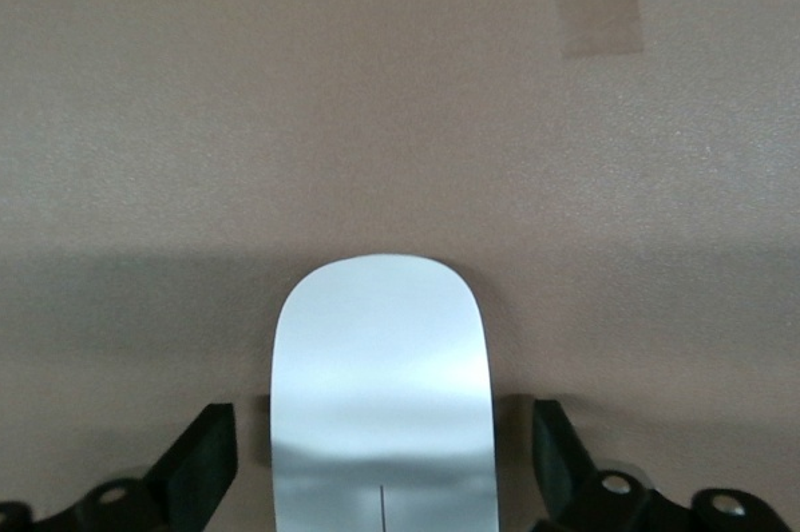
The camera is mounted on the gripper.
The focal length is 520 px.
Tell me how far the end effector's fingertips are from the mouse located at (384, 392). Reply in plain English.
Straight-line range from the fingertips to the mouse located at (384, 392): 3.3 centimeters.
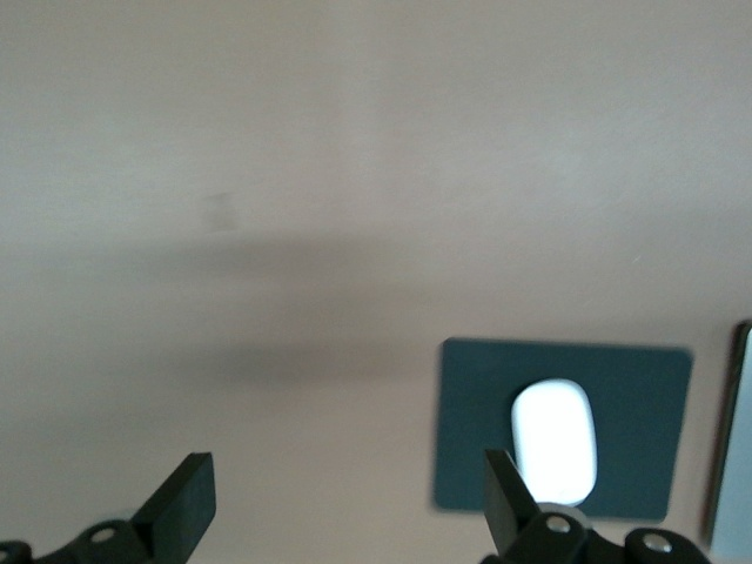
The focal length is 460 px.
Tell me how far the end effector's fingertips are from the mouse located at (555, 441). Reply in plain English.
Straight-line range from the fingertips to the mouse located at (555, 441): 26.0 centimeters.
